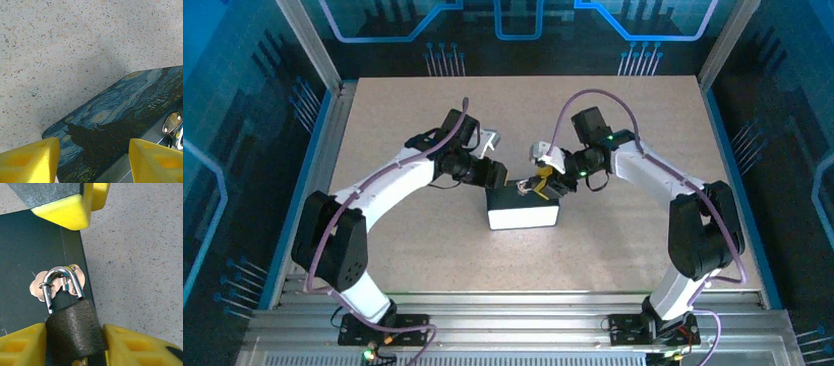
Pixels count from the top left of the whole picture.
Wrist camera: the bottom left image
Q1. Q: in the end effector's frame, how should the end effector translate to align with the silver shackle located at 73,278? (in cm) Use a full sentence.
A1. The planar move that aligns the end effector with the silver shackle located at 73,278 is 0.1 cm left and 2.7 cm up.

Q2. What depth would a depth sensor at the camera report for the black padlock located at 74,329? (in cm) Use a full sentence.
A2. In camera coordinates, the black padlock located at 74,329 has a depth of 8.2 cm.

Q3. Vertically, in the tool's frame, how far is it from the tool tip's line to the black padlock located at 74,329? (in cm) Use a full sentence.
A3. Aligning the fingers with the black padlock located at 74,329, as seen in the wrist camera, takes a vertical move of 0.9 cm up.

